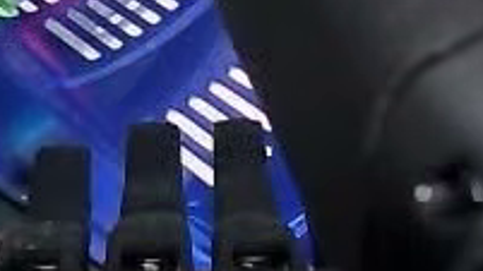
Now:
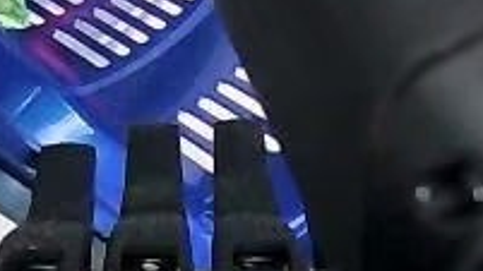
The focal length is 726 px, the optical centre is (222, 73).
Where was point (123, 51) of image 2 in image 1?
[116, 44]
